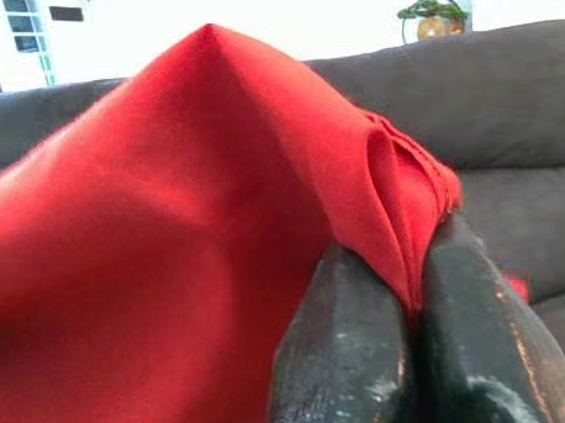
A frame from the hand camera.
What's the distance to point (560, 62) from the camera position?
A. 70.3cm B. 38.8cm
A
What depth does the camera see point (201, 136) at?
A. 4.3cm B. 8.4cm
B
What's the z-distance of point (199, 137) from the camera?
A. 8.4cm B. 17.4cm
A
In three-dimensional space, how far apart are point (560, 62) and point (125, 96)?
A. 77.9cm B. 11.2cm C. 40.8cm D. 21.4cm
A
